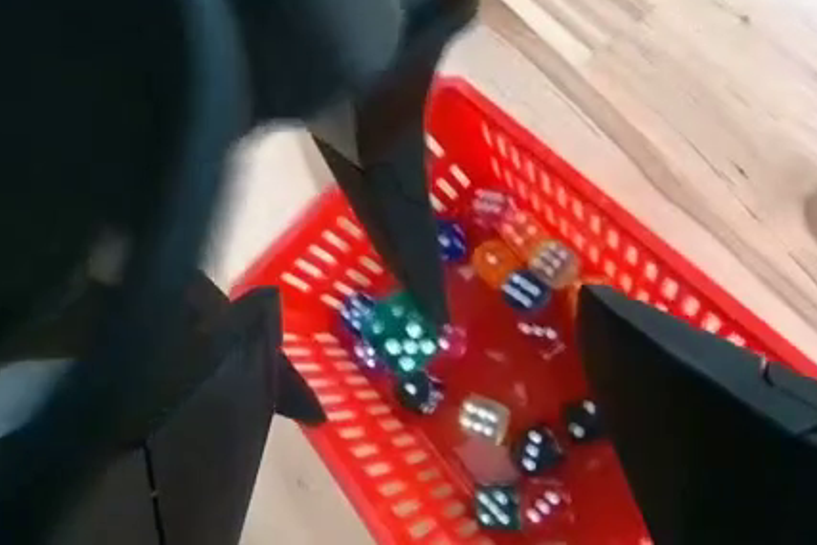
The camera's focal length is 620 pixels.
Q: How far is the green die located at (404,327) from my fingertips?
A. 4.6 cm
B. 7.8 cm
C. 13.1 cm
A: C. 13.1 cm
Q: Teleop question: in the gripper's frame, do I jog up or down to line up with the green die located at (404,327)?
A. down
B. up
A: A. down
